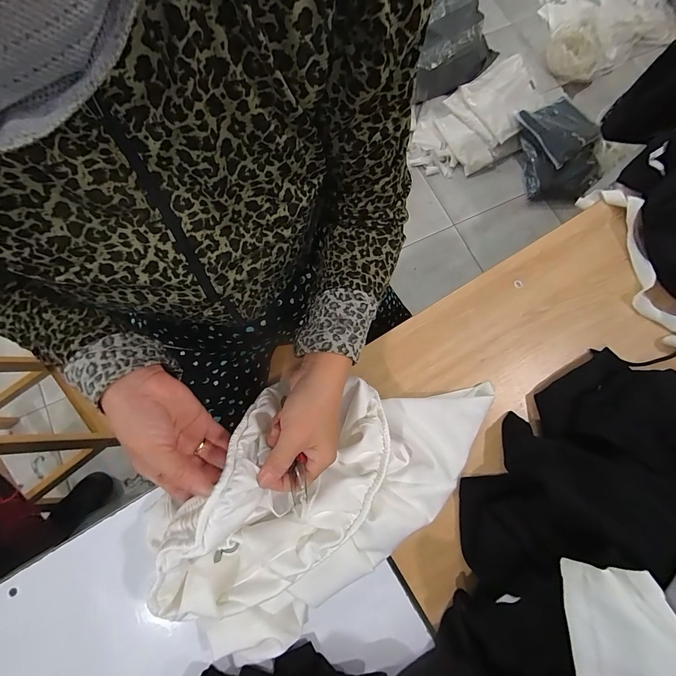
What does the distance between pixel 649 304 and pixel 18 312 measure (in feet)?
2.40

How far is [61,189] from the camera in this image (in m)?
0.21

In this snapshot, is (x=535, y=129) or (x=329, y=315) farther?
(x=535, y=129)

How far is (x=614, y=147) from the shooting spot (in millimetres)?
1281

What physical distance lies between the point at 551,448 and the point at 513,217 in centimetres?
137.8

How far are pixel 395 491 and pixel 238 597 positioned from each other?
188mm

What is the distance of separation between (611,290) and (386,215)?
37.3cm

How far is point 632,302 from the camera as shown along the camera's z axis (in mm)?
469

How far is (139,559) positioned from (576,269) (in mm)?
671

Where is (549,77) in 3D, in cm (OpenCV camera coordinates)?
(86.9, -107.0, 137.9)

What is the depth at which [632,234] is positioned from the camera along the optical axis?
48.4 cm

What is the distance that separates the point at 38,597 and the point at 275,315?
0.40 metres

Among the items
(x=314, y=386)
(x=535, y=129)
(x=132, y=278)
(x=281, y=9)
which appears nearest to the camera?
(x=281, y=9)

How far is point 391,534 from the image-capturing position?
35.0 cm

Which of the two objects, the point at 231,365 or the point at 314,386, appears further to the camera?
the point at 231,365

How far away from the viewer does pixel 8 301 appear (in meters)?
0.30

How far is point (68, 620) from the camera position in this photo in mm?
360

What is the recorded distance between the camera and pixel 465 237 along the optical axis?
1286 mm

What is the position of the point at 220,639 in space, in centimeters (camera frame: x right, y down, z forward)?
(-11.7, 30.0, 33.4)

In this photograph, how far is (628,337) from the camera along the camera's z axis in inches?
17.96

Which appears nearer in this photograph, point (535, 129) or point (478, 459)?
point (478, 459)

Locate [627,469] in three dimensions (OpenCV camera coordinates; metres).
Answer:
(0.304, 0.137, 0.352)

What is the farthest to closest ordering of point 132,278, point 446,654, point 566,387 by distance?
1. point 566,387
2. point 446,654
3. point 132,278
